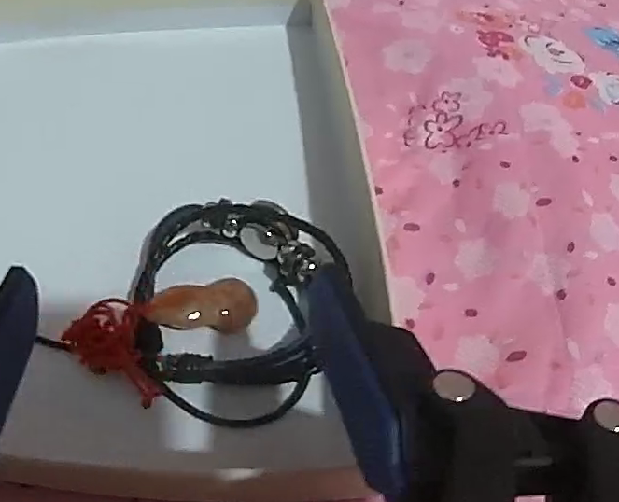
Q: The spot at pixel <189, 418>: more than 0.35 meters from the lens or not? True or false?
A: false
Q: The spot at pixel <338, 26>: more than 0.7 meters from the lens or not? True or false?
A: false
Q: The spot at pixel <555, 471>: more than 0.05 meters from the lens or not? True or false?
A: true
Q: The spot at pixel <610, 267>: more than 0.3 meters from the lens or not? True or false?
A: false
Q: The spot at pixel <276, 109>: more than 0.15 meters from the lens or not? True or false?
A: true
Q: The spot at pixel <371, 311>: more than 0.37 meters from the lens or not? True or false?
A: false
